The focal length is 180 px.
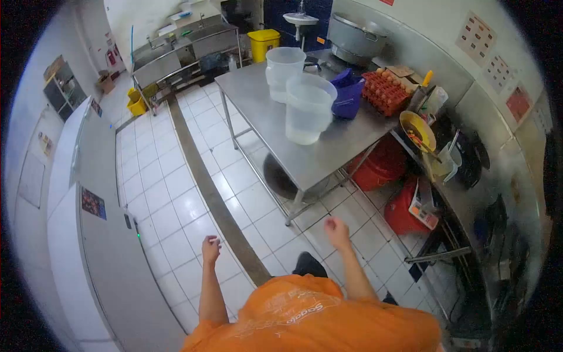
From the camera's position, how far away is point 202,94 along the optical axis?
81.14 inches

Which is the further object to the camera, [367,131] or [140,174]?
[140,174]

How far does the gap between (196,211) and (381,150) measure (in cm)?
163.7

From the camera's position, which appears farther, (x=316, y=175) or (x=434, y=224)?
(x=434, y=224)

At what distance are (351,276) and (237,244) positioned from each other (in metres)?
1.151

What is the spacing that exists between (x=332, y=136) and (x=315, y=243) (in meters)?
0.939

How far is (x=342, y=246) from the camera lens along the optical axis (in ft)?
1.594

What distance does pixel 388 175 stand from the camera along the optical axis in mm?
1305

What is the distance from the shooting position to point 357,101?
84.6 cm

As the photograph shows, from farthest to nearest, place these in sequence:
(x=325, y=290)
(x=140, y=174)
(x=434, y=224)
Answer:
(x=140, y=174) → (x=434, y=224) → (x=325, y=290)

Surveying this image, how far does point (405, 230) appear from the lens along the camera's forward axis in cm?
134.2

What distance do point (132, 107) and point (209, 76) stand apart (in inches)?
48.32

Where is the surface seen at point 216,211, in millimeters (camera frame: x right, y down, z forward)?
(-574, 322, 1486)

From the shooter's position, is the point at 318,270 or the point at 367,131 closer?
the point at 318,270

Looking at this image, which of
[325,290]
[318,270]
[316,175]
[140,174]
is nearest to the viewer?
[325,290]

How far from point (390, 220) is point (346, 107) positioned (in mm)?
1166

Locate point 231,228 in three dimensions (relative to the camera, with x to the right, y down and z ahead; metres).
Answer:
(-0.425, 0.441, 1.416)

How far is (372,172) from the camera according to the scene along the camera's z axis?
1335 mm

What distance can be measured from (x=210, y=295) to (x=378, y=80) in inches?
52.82

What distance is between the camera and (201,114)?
1902mm

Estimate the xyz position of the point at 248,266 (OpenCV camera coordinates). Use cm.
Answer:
(-27.6, 73.8, 131.7)

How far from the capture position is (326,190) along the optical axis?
153.4 centimetres

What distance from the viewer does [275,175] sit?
1551mm
